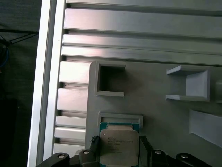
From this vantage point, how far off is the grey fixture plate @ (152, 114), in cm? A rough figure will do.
approx. 19 cm
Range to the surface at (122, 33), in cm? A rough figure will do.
approx. 20 cm
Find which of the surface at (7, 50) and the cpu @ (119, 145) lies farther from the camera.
the surface at (7, 50)
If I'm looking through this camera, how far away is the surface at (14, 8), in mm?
approx. 1114 mm
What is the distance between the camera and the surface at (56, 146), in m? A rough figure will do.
approx. 0.20 m
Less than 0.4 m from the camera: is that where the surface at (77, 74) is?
yes
